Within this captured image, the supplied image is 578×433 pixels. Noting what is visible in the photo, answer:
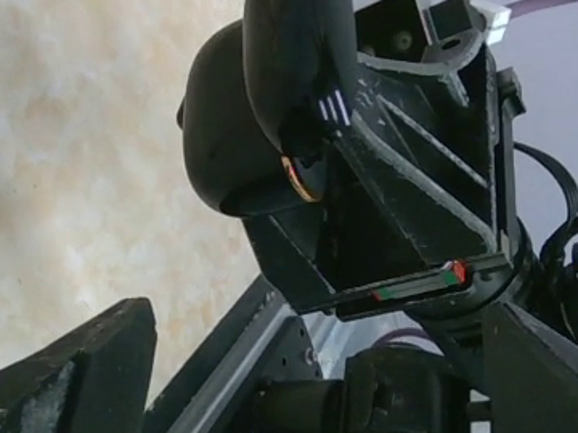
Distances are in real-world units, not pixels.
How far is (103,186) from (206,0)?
7.75 inches

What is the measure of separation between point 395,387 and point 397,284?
0.699 feet

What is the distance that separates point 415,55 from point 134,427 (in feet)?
0.71

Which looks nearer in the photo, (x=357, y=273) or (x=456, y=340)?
(x=357, y=273)

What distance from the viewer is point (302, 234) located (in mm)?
213

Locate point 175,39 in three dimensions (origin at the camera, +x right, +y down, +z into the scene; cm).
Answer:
(-7.6, -12.0, 47.4)

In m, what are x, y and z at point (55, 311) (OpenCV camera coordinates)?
(-0.115, 0.047, 0.347)

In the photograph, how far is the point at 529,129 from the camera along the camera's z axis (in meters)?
0.65

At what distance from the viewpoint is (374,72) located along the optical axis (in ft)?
0.64

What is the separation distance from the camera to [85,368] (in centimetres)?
10.7

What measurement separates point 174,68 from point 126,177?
0.10 metres

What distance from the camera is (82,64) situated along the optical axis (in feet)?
1.28

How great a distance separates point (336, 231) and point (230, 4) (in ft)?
1.22

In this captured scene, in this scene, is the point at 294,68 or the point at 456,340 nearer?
the point at 294,68

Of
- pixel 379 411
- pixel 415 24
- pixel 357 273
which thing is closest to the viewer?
pixel 357 273

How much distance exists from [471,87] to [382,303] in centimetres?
8.2

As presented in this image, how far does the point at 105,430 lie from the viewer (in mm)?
117

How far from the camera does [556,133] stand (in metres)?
0.64

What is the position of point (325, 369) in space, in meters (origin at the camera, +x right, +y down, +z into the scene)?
(0.032, 0.133, 0.598)

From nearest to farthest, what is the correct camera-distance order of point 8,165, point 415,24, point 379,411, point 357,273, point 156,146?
point 357,273, point 415,24, point 8,165, point 379,411, point 156,146

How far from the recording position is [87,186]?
379 millimetres

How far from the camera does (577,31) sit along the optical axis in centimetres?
59.7
